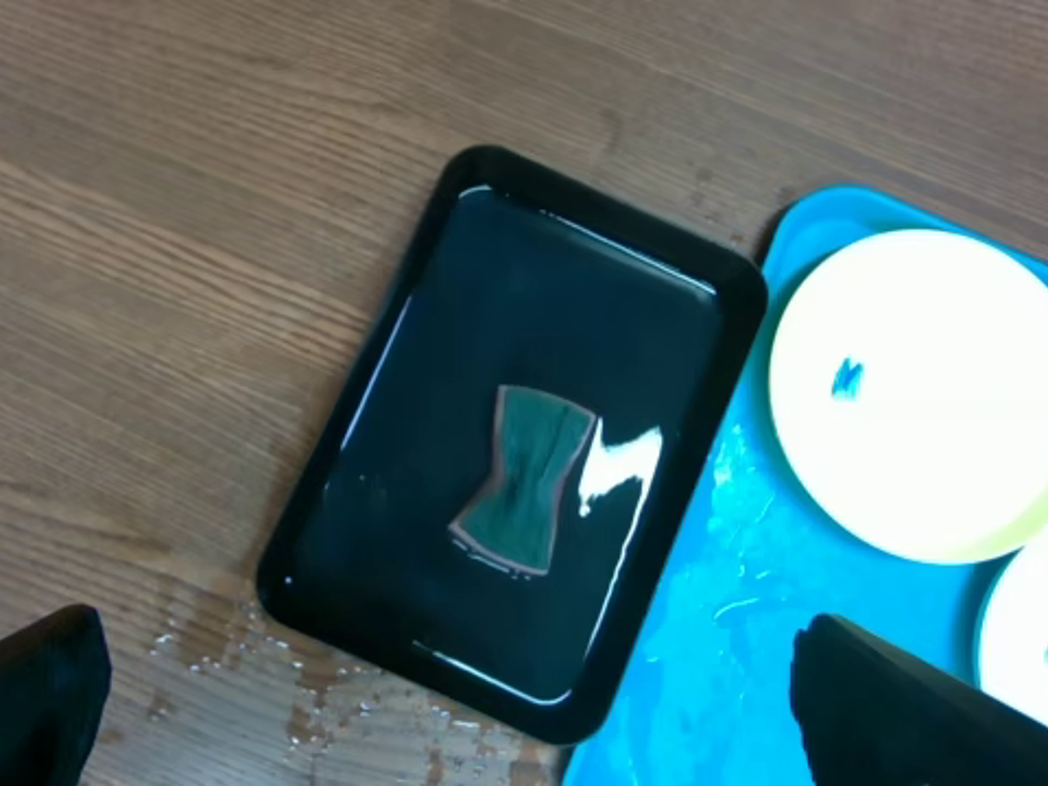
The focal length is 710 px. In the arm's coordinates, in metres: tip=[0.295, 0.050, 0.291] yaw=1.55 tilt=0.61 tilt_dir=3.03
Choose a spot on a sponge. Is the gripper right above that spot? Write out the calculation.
Sponge: pixel (518, 474)
Going straight down, the gripper lands at: (417, 536)
Error right in the picture ≈ 0.055 m
Error up in the picture ≈ 0.034 m
Picture right, in the arm's axes = (cos(yaw), sin(yaw)) = (cos(1.55), sin(1.55)) = (0.021, 1.000)
Picture up, in the arm's axes = (-sin(yaw), cos(yaw)) = (-1.000, 0.021)
Move = error right × picture right + error up × picture up = 0.055 × (0.021, 1.000) + 0.034 × (-1.000, 0.021) = (-0.033, 0.056) m
New position = tip + move = (0.295, 0.050) + (-0.033, 0.056) = (0.262, 0.106) m
Length of the move = √((-0.033)² + 0.056²) = 0.065 m
Lined up (within 0.02 m)? 0.065 ≥ 0.02, so no
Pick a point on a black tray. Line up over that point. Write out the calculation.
Black tray: pixel (407, 437)
Going straight down, the gripper lands at: (417, 536)
Error right in the picture ≈ -0.006 m
Error up in the picture ≈ 0.054 m
Picture right, in the arm's axes = (cos(yaw), sin(yaw)) = (cos(1.55), sin(1.55)) = (0.021, 1.000)
Picture up, in the arm's axes = (-sin(yaw), cos(yaw)) = (-1.000, 0.021)
Move = error right × picture right + error up × picture up = -0.006 × (0.021, 1.000) + 0.054 × (-1.000, 0.021) = (-0.054, -0.005) m
New position = tip + move = (0.295, 0.050) + (-0.054, -0.005) = (0.241, 0.045) m
Length of the move = √((-0.054)² + (-0.005)²) = 0.054 m
Lined up before the move (within 0.02 m)? 0.054 ≥ 0.02, so no
